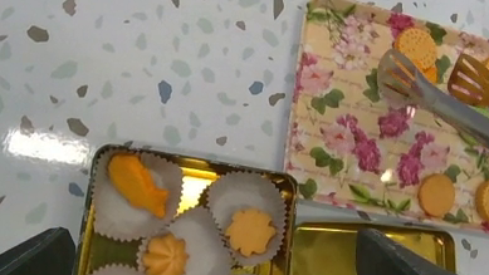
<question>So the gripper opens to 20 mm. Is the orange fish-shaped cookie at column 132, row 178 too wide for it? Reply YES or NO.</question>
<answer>YES</answer>
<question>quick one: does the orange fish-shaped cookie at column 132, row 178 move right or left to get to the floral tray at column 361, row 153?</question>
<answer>right</answer>
